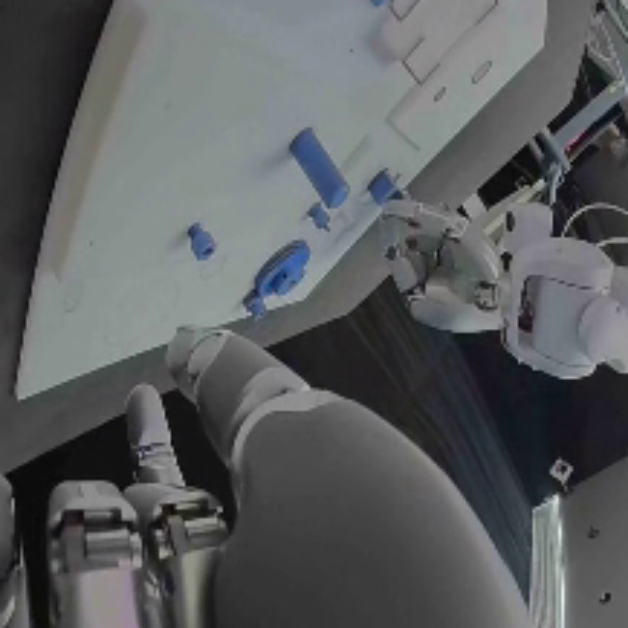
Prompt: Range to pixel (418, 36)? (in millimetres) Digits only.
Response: 202

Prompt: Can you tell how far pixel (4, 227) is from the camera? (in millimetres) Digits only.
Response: 136

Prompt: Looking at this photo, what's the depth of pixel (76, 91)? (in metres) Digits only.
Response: 0.126

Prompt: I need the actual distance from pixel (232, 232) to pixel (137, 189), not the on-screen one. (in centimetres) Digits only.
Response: 10.0

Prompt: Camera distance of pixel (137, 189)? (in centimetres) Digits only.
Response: 15.8

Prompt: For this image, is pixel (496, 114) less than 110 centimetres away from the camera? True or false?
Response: true

